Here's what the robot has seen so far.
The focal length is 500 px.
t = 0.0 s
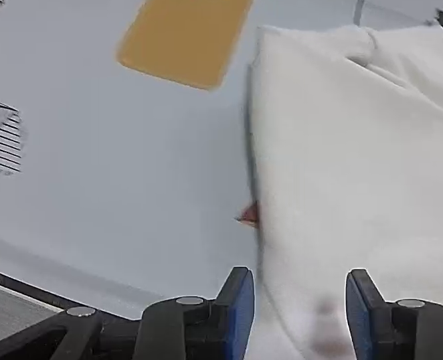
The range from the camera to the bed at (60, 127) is 0.241 m.
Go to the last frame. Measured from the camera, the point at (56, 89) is 0.250 m away.
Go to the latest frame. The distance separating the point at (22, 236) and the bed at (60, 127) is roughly 0.058 m.
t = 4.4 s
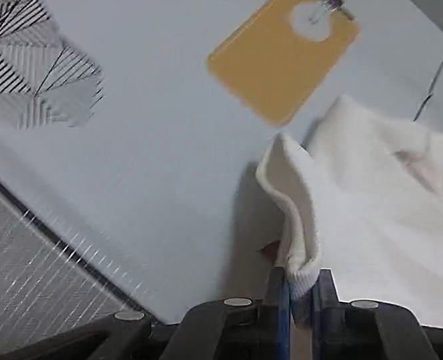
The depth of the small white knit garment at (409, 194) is 0.260 m.
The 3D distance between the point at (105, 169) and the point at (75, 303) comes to 0.066 m.
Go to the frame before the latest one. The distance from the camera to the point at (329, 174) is 0.240 m.
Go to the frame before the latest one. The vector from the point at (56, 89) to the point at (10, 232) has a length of 0.080 m.
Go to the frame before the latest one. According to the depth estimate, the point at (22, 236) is 0.214 m from the camera.
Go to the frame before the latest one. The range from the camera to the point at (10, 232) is 0.213 m.
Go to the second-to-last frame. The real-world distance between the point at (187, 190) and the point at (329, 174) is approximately 0.069 m.
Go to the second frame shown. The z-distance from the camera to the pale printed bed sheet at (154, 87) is 0.266 m.
